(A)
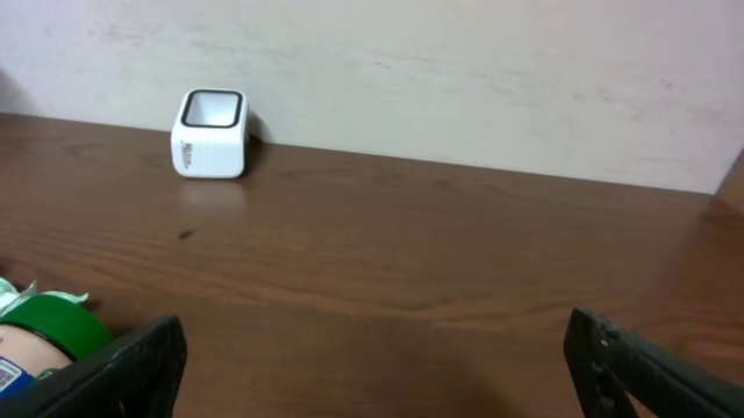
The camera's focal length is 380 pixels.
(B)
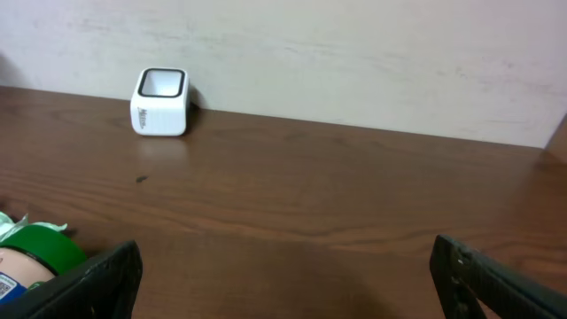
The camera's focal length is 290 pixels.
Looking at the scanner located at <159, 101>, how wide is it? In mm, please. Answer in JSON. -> {"estimate_mm": 88}
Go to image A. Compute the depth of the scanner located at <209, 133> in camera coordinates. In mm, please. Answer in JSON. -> {"estimate_mm": 458}
